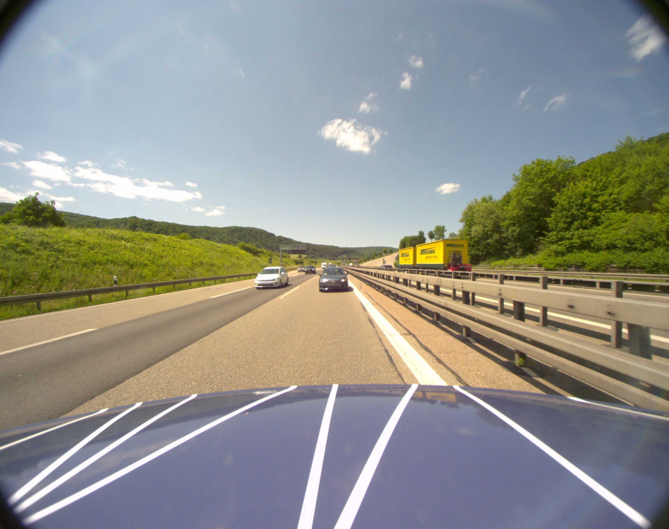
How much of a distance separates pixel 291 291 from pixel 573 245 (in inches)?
1048

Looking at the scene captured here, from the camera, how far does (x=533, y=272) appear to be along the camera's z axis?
2299 centimetres

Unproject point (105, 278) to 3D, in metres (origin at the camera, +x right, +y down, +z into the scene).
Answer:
(-15.30, 0.76, 15.60)

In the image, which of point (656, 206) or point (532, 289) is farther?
point (656, 206)

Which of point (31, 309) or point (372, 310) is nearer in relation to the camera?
point (372, 310)

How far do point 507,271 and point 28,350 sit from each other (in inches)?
1330

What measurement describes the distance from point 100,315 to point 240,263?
34.4 metres

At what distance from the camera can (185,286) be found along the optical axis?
61.9 ft

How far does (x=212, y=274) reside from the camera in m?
28.6

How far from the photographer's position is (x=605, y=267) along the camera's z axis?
771 inches

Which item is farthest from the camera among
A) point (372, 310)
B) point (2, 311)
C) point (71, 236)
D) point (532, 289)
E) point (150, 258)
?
point (150, 258)

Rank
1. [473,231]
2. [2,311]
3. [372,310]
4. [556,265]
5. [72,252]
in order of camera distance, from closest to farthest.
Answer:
[372,310]
[2,311]
[72,252]
[556,265]
[473,231]

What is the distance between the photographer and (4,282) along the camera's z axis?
11.2m

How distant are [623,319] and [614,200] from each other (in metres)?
27.9

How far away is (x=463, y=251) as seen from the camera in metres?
22.0

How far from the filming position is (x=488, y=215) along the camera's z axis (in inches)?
1331

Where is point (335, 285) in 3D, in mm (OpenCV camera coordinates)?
(-3, 1040, 13720)

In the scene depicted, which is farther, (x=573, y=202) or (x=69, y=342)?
(x=573, y=202)

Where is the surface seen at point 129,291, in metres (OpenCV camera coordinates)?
(-11.97, 1.39, 13.62)

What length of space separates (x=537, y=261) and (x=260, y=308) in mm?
30423

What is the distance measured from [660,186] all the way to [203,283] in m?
39.9

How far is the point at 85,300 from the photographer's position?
11.5 m

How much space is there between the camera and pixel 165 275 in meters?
21.3
